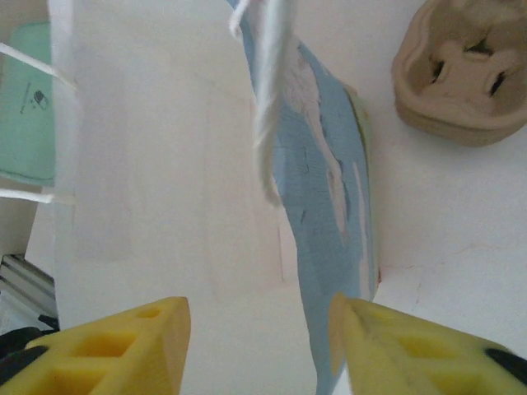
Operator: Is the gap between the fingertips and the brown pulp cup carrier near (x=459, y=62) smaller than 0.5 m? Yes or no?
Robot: yes
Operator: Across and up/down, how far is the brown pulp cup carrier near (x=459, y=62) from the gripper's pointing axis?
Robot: 0.166 m right; 0.053 m up
